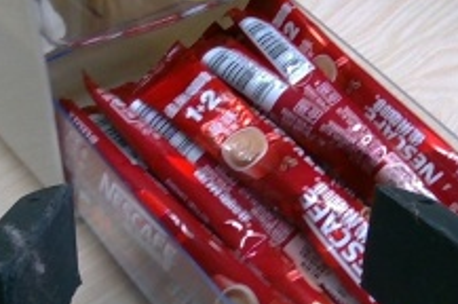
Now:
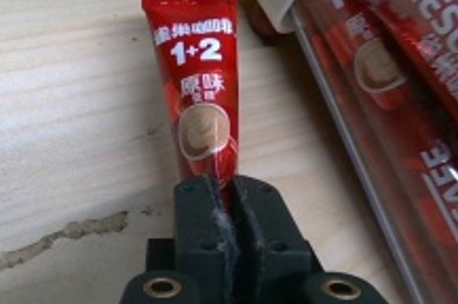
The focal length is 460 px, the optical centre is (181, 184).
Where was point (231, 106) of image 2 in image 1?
hidden
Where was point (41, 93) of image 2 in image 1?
out of view
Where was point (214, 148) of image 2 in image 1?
out of view
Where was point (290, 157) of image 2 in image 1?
[116, 302]
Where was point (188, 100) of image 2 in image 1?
hidden
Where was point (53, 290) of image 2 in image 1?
out of view
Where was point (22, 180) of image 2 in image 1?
out of view
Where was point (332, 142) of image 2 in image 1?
hidden
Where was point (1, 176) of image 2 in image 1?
out of view
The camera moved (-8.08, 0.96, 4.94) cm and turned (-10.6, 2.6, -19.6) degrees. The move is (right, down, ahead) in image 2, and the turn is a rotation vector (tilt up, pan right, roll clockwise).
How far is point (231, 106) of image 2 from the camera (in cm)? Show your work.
In image 1: hidden, so can't triangulate
Depth ≈ 10.6 cm
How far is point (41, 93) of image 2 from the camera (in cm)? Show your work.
In image 1: out of view, so can't triangulate
Depth ≈ 13.0 cm
